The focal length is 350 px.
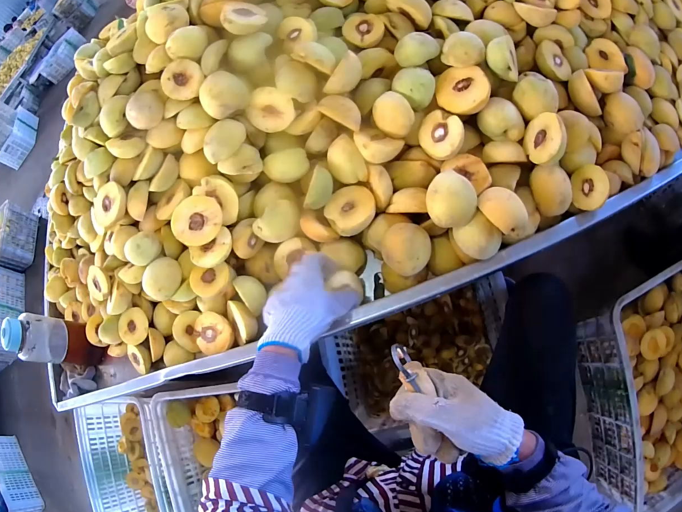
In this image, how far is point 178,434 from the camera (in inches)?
27.19

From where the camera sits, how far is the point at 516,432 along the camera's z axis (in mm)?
252

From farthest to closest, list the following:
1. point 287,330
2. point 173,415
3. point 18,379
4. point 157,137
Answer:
point 18,379, point 173,415, point 157,137, point 287,330

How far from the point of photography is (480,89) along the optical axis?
0.382 meters

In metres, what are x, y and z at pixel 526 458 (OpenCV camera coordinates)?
(0.178, 0.185, 0.245)

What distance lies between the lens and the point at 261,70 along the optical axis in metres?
0.449

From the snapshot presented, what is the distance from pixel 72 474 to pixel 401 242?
1.802 metres

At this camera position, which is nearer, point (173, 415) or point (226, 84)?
point (226, 84)

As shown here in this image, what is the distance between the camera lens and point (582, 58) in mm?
396

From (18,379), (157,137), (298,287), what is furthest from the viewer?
(18,379)

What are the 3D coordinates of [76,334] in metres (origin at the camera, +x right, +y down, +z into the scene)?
(-0.599, 0.180, 0.601)

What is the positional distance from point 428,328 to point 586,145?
1.810 ft

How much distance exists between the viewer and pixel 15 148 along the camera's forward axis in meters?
1.841

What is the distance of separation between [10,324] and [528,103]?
2.998 feet

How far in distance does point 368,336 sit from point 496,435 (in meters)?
0.554

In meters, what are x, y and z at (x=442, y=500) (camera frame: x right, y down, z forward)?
(0.126, 0.283, 0.316)

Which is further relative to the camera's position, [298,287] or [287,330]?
[298,287]

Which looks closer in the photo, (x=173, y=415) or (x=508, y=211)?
(x=508, y=211)

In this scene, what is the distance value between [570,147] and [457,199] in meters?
0.195

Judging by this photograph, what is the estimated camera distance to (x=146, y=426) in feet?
2.178

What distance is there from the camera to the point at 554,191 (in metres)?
0.372

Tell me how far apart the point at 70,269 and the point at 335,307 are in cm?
62.3

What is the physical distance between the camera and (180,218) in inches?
17.46
